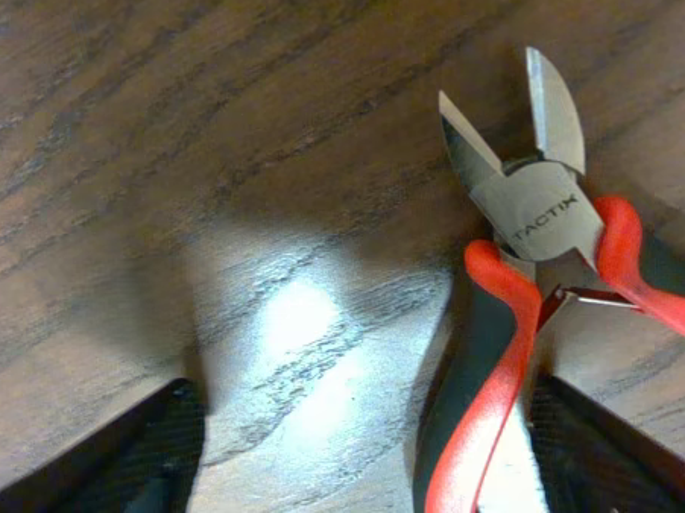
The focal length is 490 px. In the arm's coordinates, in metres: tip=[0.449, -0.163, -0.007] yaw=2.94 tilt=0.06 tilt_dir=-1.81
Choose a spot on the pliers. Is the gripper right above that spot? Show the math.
Pliers: at (547, 219)
Going straight down, the gripper lands at: (357, 407)
Offset right in the image ≈ 0.027 m
Offset up in the image ≈ 0.043 m
Image right, in the arm's axes = (cos(yaw), sin(yaw)) = (cos(2.94), sin(2.94)) = (-0.980, 0.200)
Image up, in the arm's axes = (-sin(yaw), cos(yaw)) = (-0.200, -0.980)
Move = offset right * image right + offset up * image up = 0.027 * (-0.980, 0.200) + 0.043 * (-0.200, -0.980) = (-0.035, -0.037) m
Goal = tip + move = (0.449, -0.163) + (-0.035, -0.037) = (0.414, -0.200) m
Length of the move = sqrt((-0.035)^2 + (-0.037)^2) = 0.051 m
Lined up (within 0.02 m)? 0.051 >= 0.02, so no
